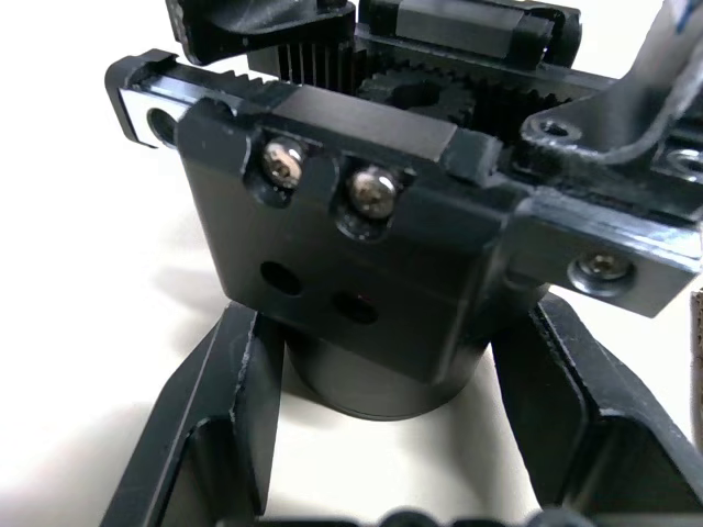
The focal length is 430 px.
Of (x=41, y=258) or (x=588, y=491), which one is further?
(x=41, y=258)

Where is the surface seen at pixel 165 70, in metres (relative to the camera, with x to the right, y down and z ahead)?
(-0.027, -0.027, 0.062)

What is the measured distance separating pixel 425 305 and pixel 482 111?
0.035 meters

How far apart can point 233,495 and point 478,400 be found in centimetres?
5.7

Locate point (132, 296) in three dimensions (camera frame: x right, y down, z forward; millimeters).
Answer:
(-56, 10, 111)

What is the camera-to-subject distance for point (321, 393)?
8.2 centimetres

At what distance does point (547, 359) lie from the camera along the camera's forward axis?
0.211 feet

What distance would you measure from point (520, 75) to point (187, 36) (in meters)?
0.048

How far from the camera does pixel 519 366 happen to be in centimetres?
7.2

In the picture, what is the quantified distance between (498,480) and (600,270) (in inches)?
2.23

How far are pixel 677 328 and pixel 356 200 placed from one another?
0.344 ft

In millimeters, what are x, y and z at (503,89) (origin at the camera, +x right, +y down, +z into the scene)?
(23, -25, 64)

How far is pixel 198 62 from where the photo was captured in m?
0.063

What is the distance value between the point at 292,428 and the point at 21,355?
0.218 feet

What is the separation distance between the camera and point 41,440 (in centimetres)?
8.8

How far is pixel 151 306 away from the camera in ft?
0.358

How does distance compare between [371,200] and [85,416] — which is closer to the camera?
[371,200]

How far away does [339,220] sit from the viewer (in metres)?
0.049

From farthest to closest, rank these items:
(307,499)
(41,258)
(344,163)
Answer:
(41,258) → (307,499) → (344,163)

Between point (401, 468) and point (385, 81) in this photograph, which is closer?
point (385, 81)

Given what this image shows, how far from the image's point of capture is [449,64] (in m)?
0.065

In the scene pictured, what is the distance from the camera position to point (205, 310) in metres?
0.109

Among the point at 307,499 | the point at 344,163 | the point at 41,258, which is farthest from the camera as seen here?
the point at 41,258
